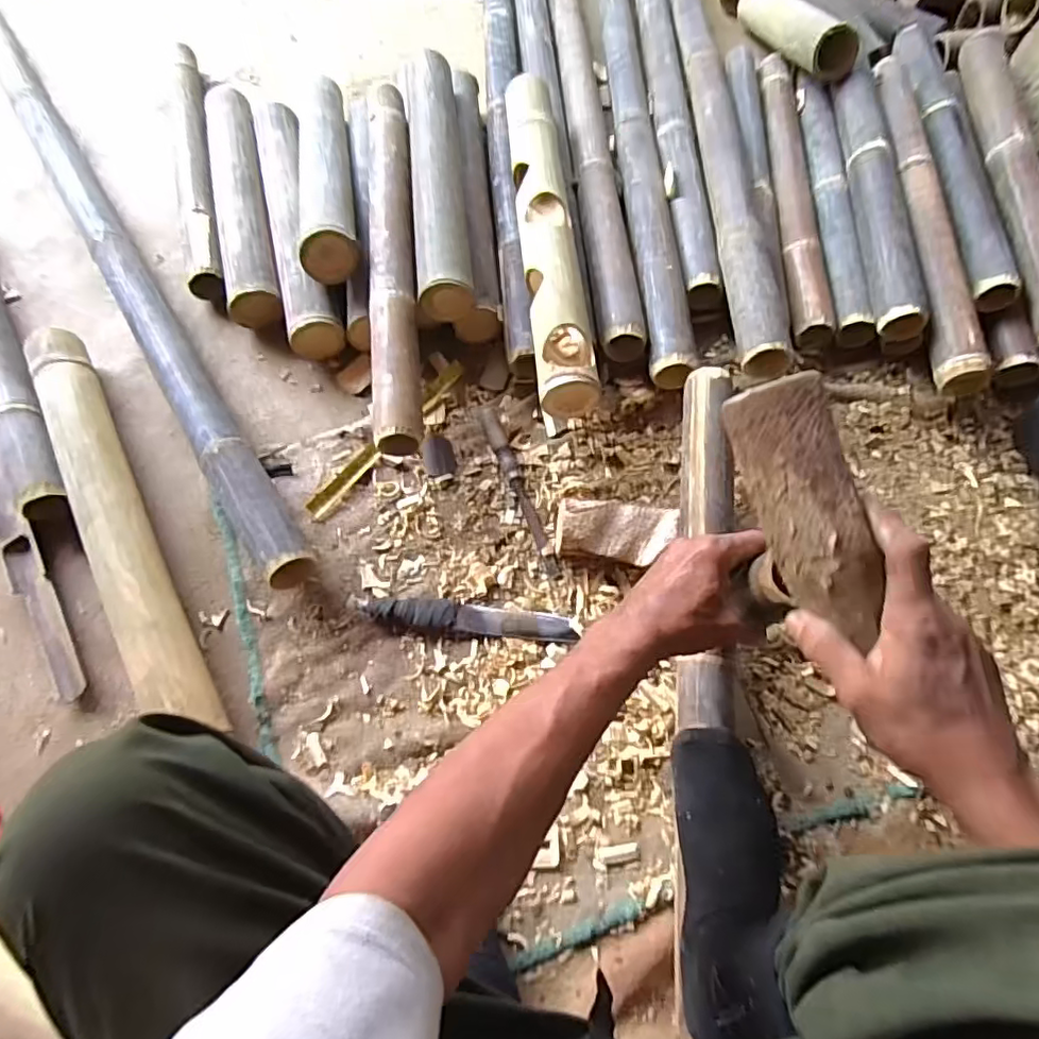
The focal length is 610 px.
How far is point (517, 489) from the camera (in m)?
0.765
